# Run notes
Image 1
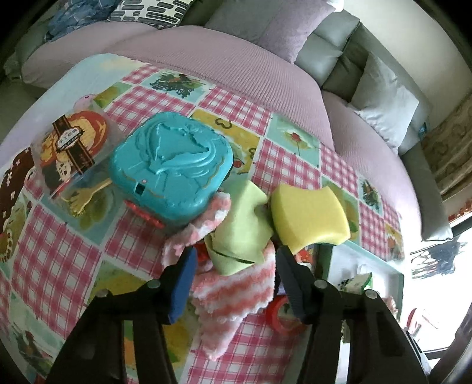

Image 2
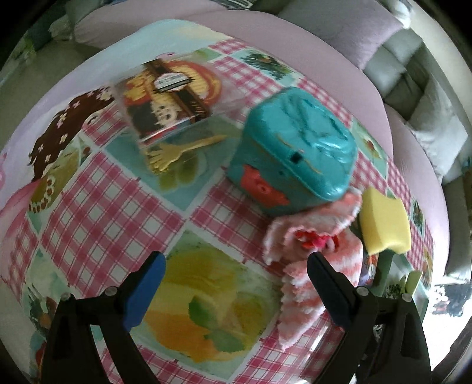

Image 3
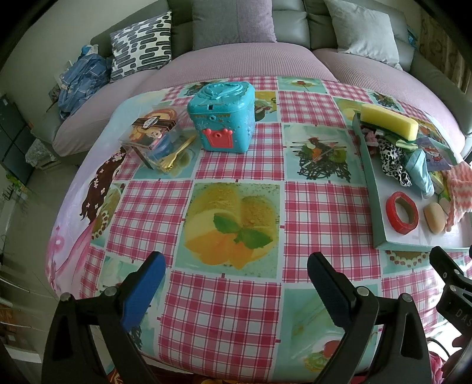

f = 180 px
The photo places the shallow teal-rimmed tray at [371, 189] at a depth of 18 cm.
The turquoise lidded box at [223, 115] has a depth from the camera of 19 cm.
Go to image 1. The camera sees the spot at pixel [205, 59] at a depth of 35 cm.
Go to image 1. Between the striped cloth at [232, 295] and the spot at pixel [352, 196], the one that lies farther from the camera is the spot at pixel [352, 196].
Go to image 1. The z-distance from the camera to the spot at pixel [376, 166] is 46 cm.
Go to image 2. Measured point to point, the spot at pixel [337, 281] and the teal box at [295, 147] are 7 cm apart.
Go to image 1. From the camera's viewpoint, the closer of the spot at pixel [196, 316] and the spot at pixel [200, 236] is the spot at pixel [200, 236].
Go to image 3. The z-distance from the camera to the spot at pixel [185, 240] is 20 cm.
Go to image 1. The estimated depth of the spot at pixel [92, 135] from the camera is 12 cm.
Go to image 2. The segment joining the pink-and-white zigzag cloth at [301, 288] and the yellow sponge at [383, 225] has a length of 11 cm.
